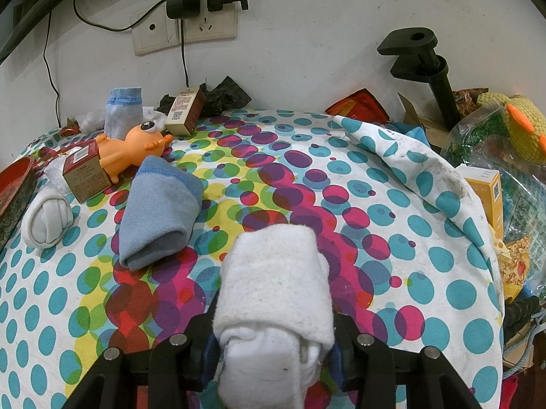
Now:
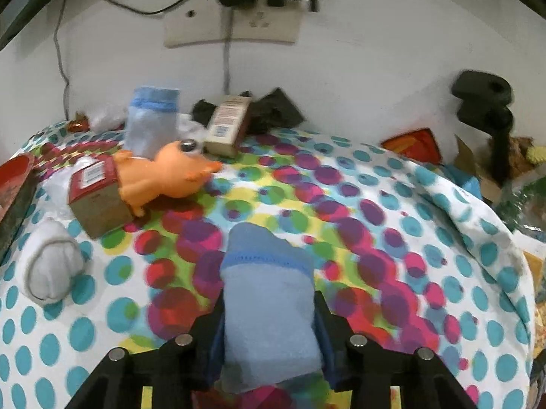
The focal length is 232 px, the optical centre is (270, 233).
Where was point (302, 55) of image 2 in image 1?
[243, 46]
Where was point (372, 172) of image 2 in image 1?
[308, 132]
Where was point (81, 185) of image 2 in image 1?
[72, 161]
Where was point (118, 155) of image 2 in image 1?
[98, 137]
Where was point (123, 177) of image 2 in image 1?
[101, 151]
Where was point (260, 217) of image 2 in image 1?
[200, 170]
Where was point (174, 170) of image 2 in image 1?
[137, 143]
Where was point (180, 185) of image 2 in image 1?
[141, 153]
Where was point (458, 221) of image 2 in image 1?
[385, 156]
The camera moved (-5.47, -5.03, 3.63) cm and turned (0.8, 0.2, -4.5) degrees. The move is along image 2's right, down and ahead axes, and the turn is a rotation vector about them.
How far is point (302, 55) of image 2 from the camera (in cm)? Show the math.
Match in image 1: (243, 46)
Lens distortion: too large to triangulate
Estimated depth ≈ 20.8 cm
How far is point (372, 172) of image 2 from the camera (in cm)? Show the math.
Match in image 1: (308, 132)
Lens distortion: too large to triangulate
Estimated depth ≈ 22.7 cm
